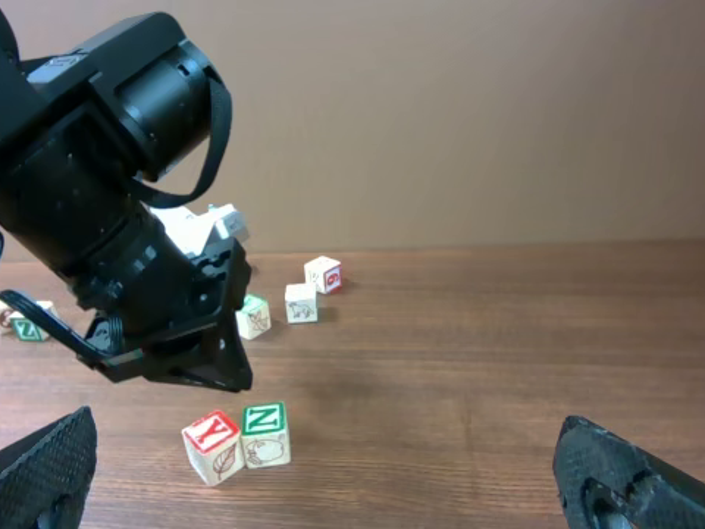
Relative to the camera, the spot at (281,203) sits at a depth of 62.8 centimetres.
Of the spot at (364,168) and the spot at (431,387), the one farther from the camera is the spot at (364,168).
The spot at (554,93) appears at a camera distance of 55.9 centimetres.
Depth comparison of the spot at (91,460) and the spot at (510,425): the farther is the spot at (510,425).
